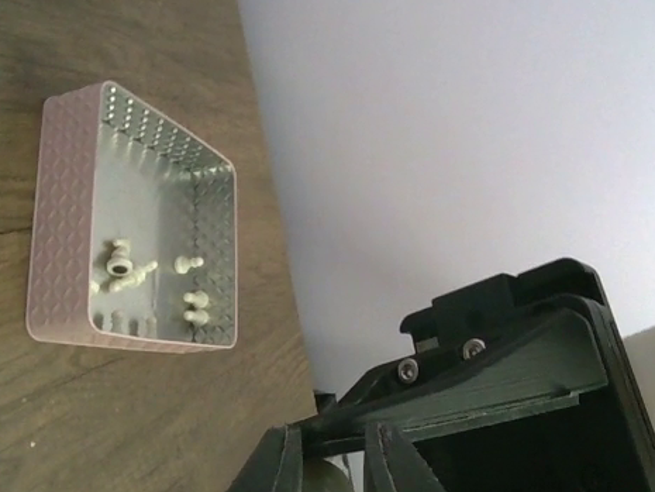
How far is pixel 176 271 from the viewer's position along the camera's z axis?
1.587 ft

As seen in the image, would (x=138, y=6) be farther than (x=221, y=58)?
No

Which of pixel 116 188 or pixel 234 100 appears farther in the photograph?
pixel 234 100

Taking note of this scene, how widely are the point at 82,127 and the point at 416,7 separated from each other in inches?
18.21

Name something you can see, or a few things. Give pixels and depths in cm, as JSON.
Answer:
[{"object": "pink tray", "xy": [59, 244], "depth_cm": 34.0}]

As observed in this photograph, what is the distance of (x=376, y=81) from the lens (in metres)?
0.70

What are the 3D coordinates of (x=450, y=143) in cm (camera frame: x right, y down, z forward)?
(15.1, -12.7, 68.2)

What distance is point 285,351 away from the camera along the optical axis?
26.26 inches

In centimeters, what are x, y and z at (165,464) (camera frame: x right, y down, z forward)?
(-13.0, 17.5, 43.9)

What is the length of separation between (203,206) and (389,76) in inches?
12.36

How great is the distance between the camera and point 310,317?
77.4 centimetres

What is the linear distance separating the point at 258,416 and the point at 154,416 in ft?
0.55

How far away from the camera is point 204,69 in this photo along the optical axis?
587 mm

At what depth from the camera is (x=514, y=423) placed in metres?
0.15

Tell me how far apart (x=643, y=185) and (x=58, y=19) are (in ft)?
1.98

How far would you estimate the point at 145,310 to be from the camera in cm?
44.2

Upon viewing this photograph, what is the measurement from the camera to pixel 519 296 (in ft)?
0.53

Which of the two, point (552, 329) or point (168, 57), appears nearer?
point (552, 329)
